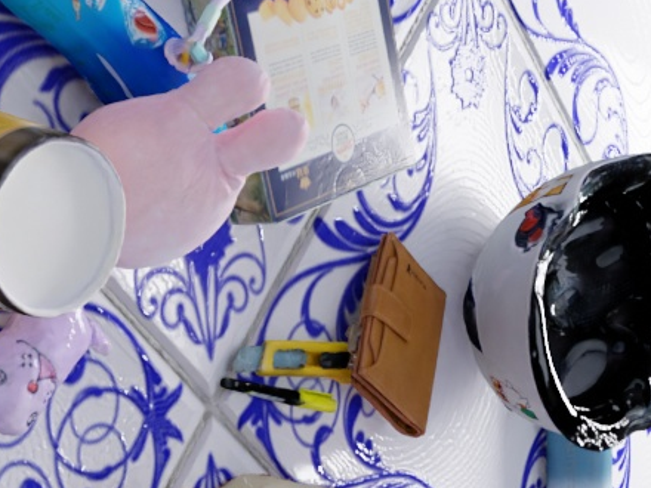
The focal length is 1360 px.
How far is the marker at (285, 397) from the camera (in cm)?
98.9
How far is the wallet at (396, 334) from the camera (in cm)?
107.2
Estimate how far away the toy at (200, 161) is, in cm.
81.5
